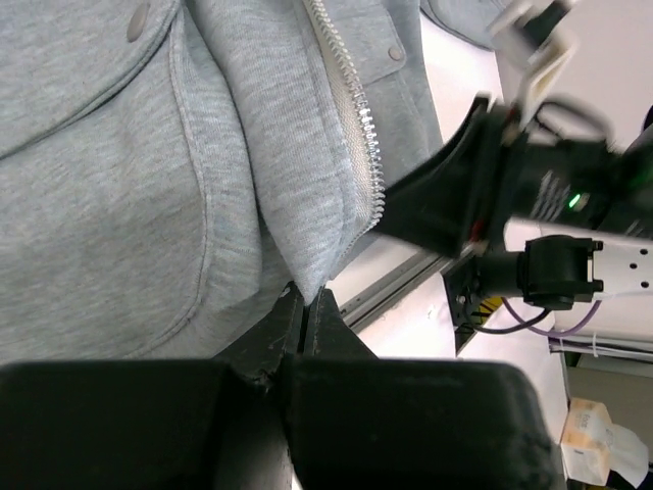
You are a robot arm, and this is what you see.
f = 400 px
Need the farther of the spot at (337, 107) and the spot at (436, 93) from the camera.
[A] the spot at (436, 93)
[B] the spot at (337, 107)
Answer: [A]
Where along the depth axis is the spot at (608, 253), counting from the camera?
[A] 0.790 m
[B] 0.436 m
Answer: [B]
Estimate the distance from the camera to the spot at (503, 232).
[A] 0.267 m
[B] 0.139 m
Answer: [A]
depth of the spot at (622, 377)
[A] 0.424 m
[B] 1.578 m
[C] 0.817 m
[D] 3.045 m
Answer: [D]
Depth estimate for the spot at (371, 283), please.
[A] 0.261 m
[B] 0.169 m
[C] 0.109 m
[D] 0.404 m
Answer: [D]
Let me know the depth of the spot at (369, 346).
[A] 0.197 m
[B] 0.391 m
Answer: [B]
